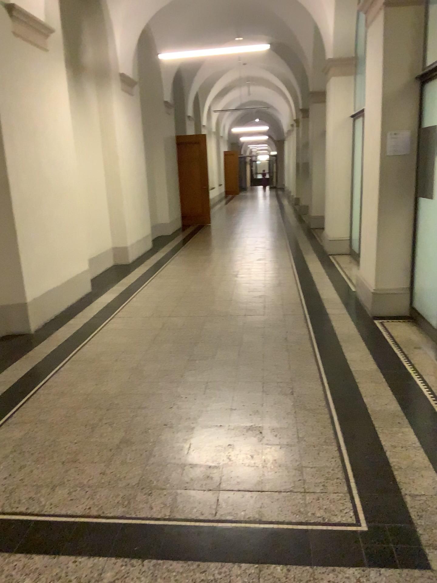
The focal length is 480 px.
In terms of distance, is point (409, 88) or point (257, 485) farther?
point (409, 88)

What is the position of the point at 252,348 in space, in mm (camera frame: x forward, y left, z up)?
(4090, -281, -495)

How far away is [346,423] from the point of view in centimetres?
283

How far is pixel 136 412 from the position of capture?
3086mm

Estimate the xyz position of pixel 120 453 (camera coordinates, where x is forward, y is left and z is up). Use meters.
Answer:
(2.64, 0.54, -0.89)

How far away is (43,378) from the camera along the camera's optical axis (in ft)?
12.1

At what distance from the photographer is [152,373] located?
3.67 meters

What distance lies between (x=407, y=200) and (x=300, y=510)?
11.0ft

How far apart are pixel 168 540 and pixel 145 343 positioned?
7.94ft

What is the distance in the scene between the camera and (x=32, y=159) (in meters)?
4.80

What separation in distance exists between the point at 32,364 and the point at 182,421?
5.50 feet

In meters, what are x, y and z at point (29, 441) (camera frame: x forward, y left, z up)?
(2.80, 1.10, -0.88)

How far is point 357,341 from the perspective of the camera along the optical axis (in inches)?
163

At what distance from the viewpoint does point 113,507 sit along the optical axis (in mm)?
2207

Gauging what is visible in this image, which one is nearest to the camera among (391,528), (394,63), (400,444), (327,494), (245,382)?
(391,528)

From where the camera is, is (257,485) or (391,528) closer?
(391,528)

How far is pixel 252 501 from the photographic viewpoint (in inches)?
87.4

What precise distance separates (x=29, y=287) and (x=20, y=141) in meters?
1.39

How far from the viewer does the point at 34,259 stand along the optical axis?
16.0 feet

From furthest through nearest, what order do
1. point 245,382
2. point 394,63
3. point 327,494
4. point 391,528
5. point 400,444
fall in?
point 394,63
point 245,382
point 400,444
point 327,494
point 391,528

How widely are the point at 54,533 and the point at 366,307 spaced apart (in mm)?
3672

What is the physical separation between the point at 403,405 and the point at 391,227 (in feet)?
7.04
